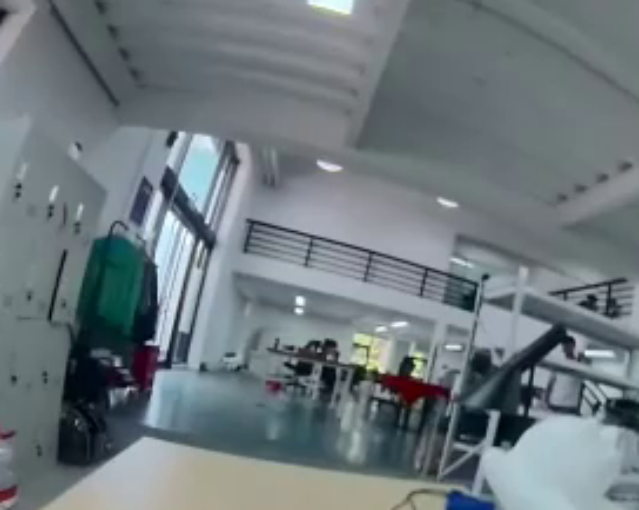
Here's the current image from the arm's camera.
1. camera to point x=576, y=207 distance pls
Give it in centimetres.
258.1 centimetres from the camera.
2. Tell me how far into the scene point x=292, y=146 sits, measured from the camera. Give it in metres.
2.877 metres from the camera.
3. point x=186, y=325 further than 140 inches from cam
Yes.
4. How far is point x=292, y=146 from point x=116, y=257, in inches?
It's about 63.9 inches.
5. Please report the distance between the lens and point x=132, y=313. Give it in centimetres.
Point x=132, y=313 sits about 284.2 centimetres away.
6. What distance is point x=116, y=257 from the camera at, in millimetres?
About 2809 millimetres.
